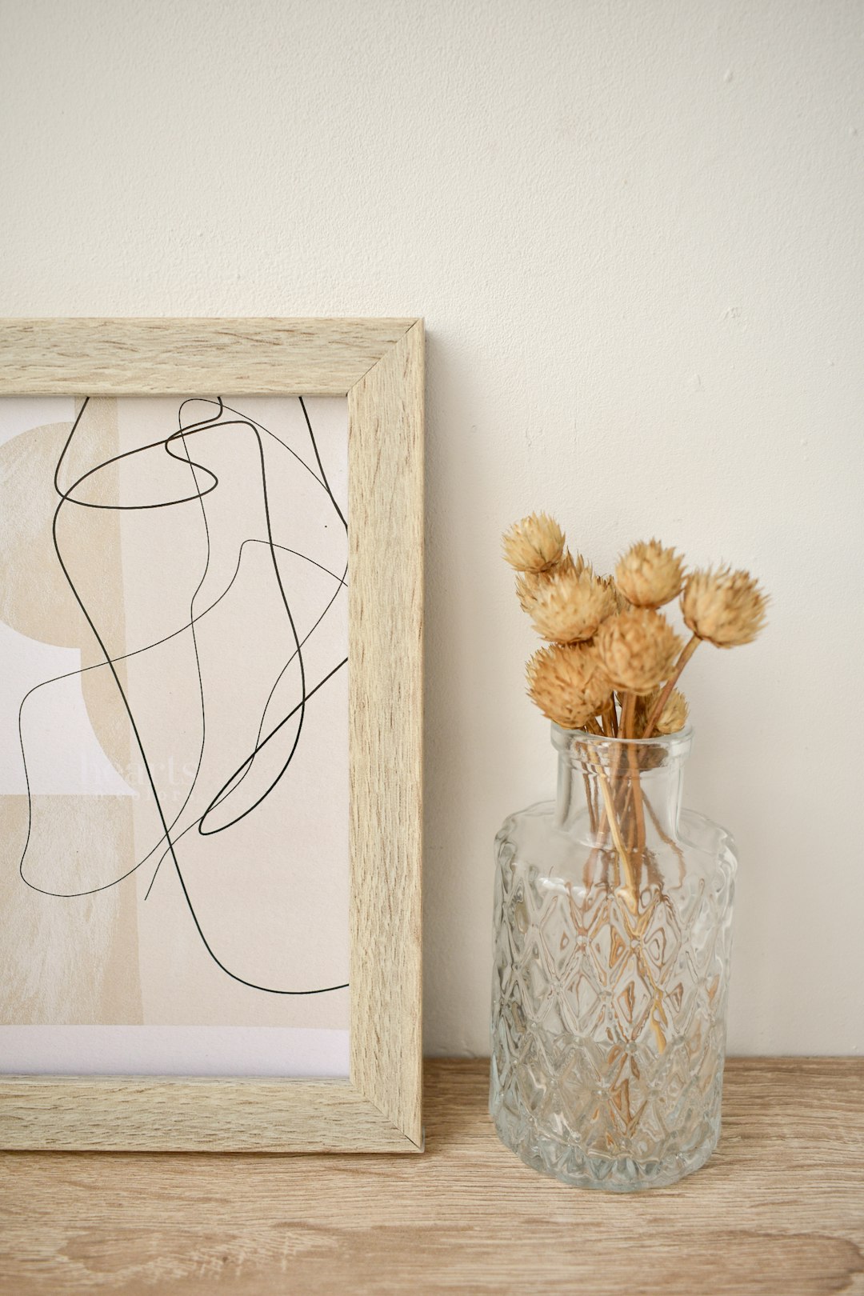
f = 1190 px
Q1. Estimate the distance between the camera and the dried flower bouquet at pixel column 614, row 876. Report lengths in cm. Leave out the unit.
A1. 34.1

Q2. From this vantage point, how far off is the vase neck at pixel column 621, row 783 (cm)? Leave out the unit.
A2. 33.4

Q3. Say the depth of the vase rim at pixel column 608, row 743. Report lengths in cm. Leave out the unit.
A3. 33.0

